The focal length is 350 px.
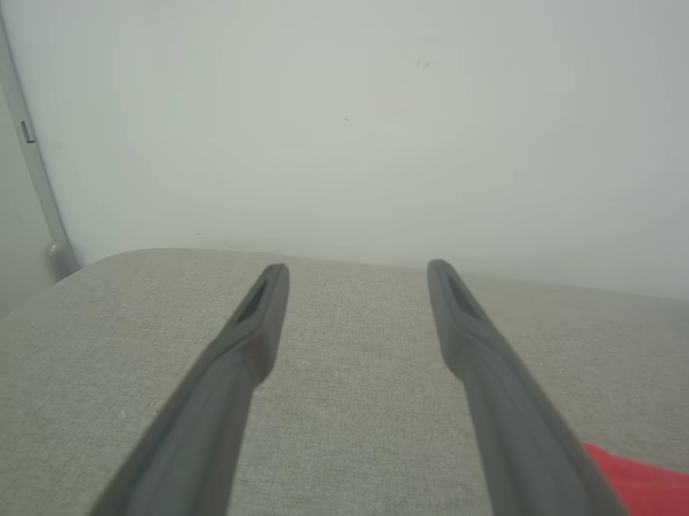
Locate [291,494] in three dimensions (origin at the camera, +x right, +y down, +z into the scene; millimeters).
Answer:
(-30, 135, 205)

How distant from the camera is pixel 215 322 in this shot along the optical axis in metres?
0.34

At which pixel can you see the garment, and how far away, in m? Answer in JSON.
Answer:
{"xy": [671, 491], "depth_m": 0.189}

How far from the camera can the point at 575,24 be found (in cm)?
44.3

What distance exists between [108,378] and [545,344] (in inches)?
14.51

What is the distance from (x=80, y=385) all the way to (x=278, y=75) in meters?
0.47

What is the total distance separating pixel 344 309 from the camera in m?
0.37

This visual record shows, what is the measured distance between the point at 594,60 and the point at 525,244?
297 mm

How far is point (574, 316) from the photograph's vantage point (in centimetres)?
36.5

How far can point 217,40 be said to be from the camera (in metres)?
0.53

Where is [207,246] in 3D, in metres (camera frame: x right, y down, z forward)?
(-0.263, -0.025, 0.703)

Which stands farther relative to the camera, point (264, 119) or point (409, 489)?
point (264, 119)

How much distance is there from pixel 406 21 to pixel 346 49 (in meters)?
0.09

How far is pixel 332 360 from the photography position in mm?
297

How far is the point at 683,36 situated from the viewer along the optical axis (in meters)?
0.42

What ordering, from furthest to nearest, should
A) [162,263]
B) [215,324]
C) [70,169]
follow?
[70,169] → [162,263] → [215,324]

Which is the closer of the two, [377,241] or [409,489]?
[409,489]

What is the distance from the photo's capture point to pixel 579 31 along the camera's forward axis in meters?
0.45
